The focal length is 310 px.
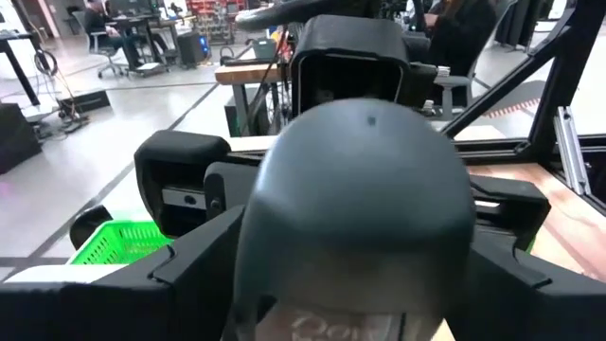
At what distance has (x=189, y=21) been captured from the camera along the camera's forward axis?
15.883ft

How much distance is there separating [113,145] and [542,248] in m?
3.416

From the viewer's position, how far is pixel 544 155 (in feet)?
1.876

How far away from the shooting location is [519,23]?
4311mm

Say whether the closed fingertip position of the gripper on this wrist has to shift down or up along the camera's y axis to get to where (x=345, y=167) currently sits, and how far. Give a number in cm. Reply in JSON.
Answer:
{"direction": "up", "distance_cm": 2.0}

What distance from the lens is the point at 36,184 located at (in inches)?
95.65

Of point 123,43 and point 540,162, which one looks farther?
point 123,43

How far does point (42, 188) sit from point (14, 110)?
95.6 centimetres

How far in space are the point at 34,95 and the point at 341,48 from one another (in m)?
4.417

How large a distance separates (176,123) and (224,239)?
3525 millimetres

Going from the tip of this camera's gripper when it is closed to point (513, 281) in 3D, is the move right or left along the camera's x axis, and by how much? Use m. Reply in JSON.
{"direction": "right", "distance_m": 0.033}

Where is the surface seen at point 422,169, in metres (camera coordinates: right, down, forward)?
(0.025, -0.001, 0.064)

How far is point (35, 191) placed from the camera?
7.642 feet

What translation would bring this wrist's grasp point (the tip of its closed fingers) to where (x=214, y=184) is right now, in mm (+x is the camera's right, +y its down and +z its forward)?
(-49, -14, 24)

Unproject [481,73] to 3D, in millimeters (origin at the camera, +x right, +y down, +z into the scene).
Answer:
(2037, -1148, 3503)

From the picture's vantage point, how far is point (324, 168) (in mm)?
63

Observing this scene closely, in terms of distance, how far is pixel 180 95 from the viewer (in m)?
4.226

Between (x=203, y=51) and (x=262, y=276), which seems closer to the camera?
(x=262, y=276)

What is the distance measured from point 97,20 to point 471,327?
18.361ft

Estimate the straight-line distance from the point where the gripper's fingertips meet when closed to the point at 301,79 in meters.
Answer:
0.069

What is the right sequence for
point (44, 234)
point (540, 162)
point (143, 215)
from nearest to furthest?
point (143, 215), point (540, 162), point (44, 234)

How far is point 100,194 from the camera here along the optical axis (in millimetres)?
2234

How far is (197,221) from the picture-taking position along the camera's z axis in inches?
6.58

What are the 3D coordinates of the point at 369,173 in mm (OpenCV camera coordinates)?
(13, 0, 61)

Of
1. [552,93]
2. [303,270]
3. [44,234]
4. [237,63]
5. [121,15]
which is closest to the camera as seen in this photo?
[303,270]

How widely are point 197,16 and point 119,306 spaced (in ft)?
18.561

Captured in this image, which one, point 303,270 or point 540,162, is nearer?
point 303,270
